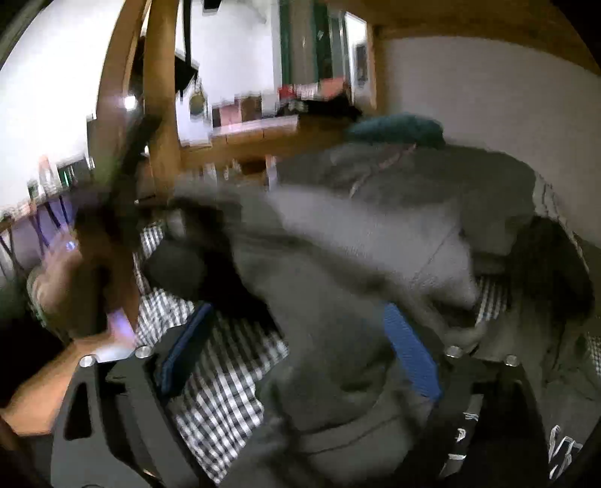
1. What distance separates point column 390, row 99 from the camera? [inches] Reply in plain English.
Point column 390, row 99 has a depth from the camera of 40.9 inches.
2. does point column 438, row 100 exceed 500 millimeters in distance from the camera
yes
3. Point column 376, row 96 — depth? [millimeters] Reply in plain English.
The camera is separated from point column 376, row 96 by 1012 millimeters.
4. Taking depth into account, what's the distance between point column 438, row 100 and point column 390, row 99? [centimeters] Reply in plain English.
From point column 438, row 100 to point column 390, row 99 it is 28.9 centimeters.
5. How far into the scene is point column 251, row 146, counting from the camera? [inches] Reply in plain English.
The distance between the lens and point column 251, row 146 is 27.7 inches.
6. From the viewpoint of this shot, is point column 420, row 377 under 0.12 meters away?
yes
